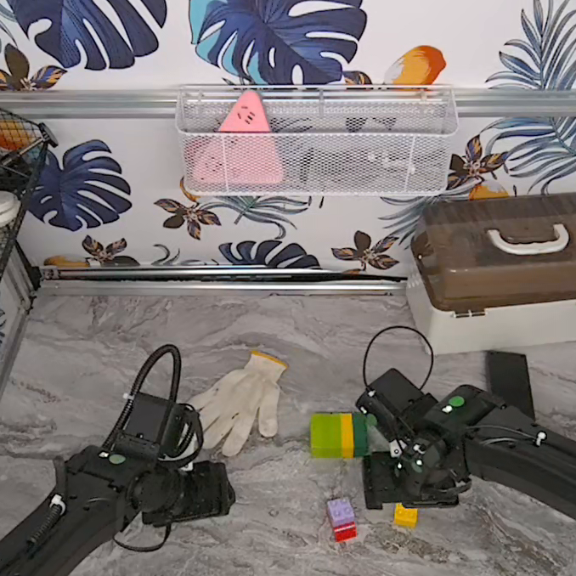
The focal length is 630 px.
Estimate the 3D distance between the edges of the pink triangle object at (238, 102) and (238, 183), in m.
0.112
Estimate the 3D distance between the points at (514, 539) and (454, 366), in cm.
32.5
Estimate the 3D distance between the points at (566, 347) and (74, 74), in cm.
93.4
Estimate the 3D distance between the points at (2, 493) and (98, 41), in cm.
67.9
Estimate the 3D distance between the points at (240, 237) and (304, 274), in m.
0.156
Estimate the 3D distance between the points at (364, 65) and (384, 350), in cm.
47.5
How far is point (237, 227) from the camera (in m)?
1.210
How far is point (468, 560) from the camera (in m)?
0.903
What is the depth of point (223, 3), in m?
0.846
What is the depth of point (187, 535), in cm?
92.7
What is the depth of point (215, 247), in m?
1.270
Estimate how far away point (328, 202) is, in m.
1.153
